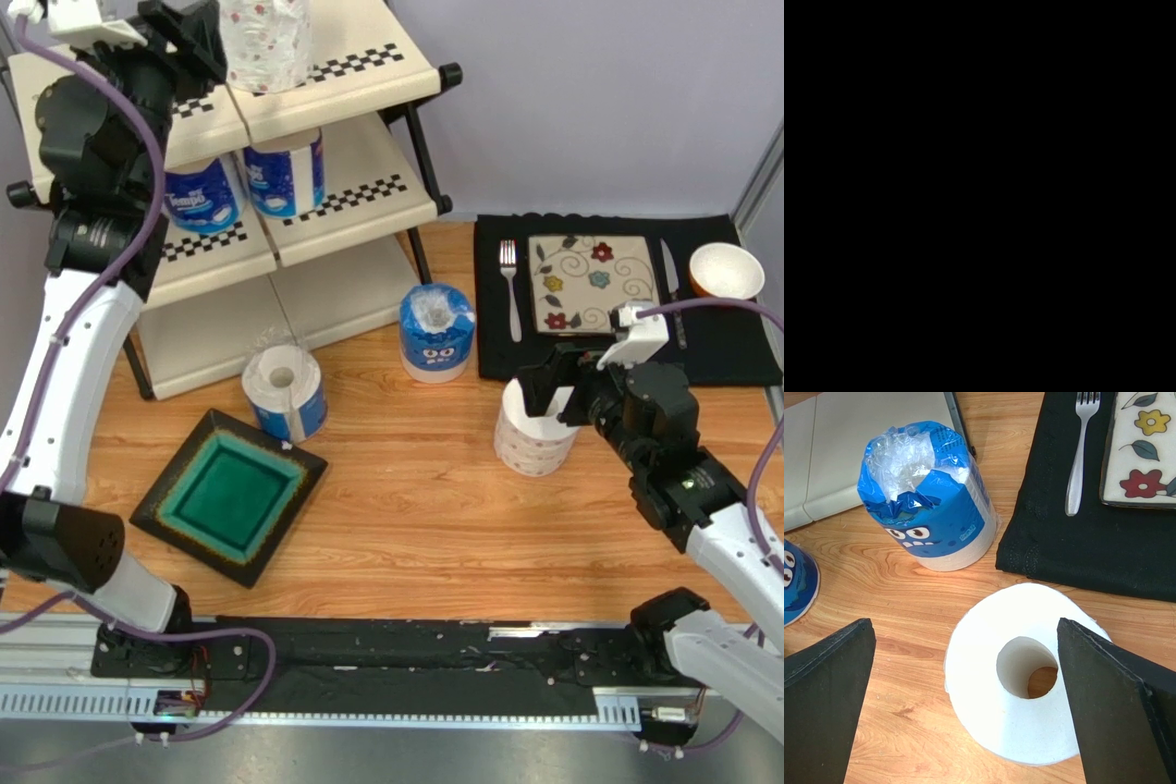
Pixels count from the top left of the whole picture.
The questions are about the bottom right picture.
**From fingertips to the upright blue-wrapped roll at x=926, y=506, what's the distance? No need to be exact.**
17 cm.

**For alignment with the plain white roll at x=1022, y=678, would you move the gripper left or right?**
Right.

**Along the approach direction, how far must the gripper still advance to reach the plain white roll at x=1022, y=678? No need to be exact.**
4 cm.

